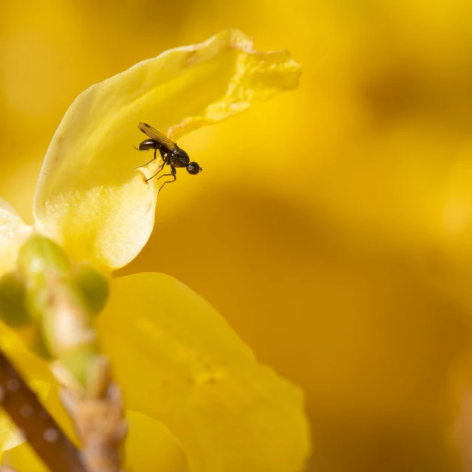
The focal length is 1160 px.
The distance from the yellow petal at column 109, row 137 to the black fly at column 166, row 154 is 1.4 cm.
